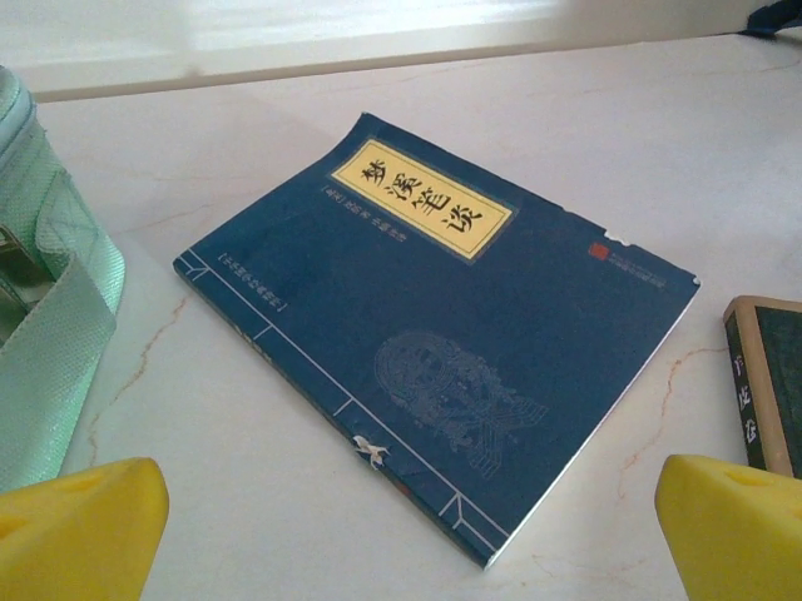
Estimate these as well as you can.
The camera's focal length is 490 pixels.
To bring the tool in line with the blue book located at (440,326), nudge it right.
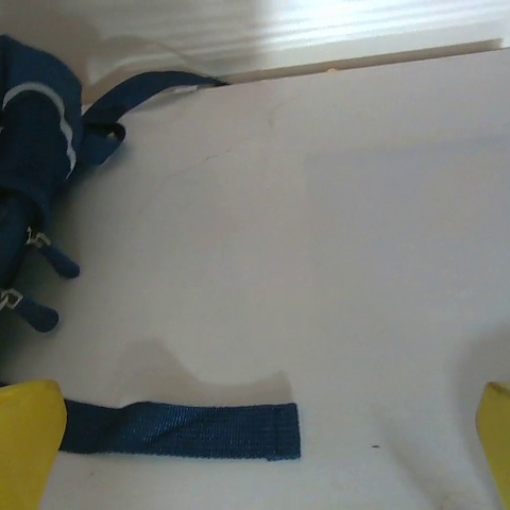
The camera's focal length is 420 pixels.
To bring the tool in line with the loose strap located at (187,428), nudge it left.
